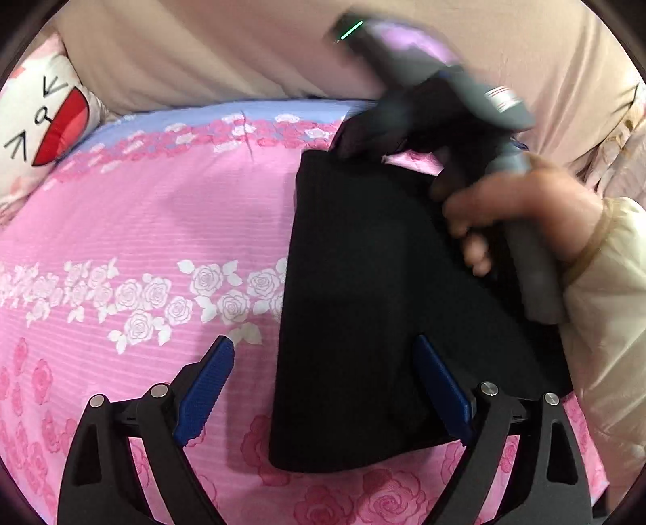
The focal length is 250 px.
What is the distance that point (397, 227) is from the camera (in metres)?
0.15

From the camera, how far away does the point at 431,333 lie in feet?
0.39

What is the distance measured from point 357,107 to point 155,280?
1.378 ft

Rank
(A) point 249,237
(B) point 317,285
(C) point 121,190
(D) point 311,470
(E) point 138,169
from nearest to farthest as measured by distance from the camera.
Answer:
(D) point 311,470, (B) point 317,285, (A) point 249,237, (C) point 121,190, (E) point 138,169

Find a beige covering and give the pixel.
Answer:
[242, 49]

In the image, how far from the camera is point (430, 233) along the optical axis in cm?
15.1

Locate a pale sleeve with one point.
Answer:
(606,323)

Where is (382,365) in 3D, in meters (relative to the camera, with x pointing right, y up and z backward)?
(0.028, -0.045, -0.112)

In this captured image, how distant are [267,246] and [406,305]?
0.344 ft

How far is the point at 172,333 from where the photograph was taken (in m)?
0.13

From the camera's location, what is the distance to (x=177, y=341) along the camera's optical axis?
12.8 cm

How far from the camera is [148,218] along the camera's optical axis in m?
0.18

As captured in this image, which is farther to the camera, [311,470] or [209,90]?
[209,90]

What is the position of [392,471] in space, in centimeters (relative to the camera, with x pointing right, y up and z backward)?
(3.6, -10.5, -9.6)

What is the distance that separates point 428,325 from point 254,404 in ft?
0.33

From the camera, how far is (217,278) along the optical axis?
0.516ft

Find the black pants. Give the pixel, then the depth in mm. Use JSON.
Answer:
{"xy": [363, 283], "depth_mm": 133}

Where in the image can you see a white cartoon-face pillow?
[40, 121]

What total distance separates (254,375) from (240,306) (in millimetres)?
45

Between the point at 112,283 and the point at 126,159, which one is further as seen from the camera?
the point at 126,159

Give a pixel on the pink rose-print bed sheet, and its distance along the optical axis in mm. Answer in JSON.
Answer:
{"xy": [162, 222], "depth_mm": 183}

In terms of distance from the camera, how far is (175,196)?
8.10 inches
